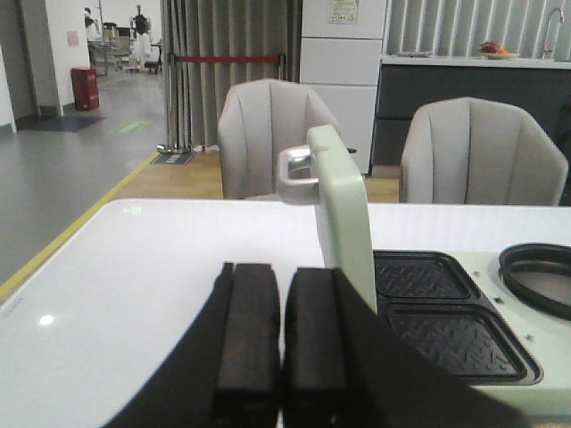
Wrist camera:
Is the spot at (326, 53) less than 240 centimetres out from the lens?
no
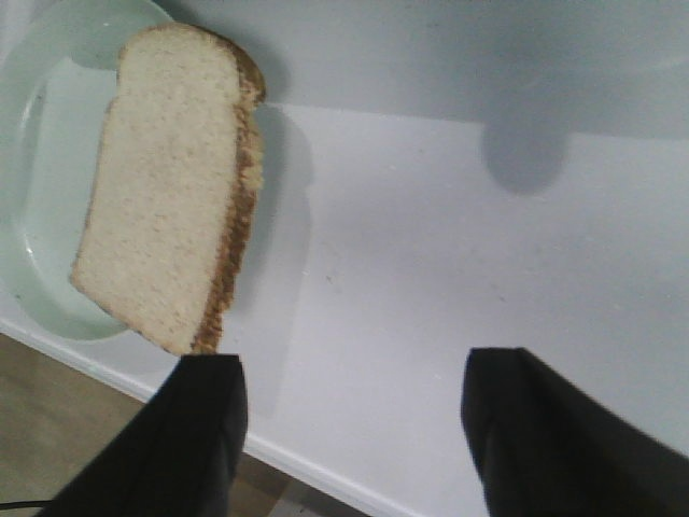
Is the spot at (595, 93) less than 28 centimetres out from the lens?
yes
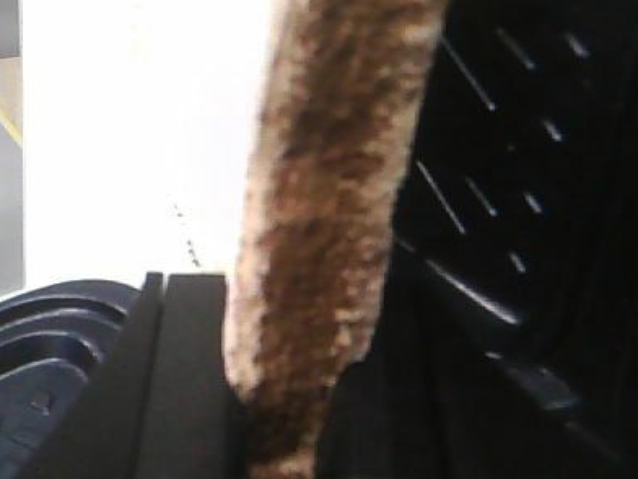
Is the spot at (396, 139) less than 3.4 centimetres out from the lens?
no
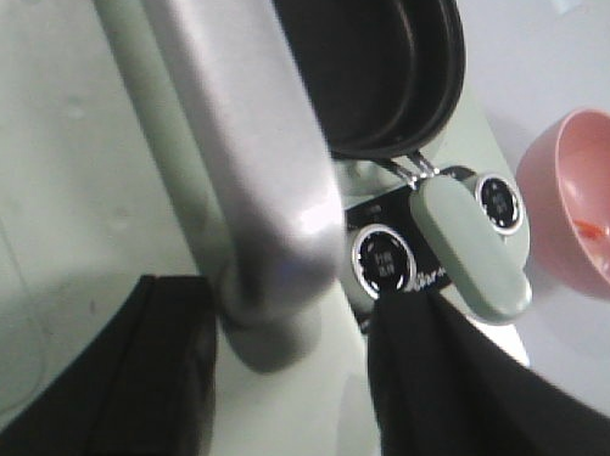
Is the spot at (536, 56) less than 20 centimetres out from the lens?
no
